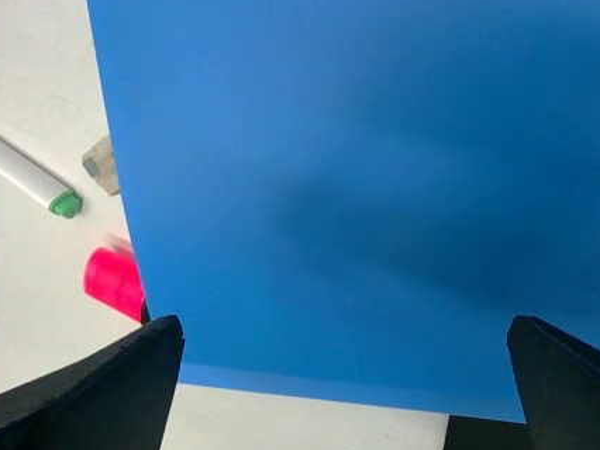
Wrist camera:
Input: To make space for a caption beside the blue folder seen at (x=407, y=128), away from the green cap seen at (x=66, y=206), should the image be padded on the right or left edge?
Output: right
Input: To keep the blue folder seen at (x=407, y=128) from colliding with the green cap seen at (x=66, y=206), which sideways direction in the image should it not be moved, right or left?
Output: left
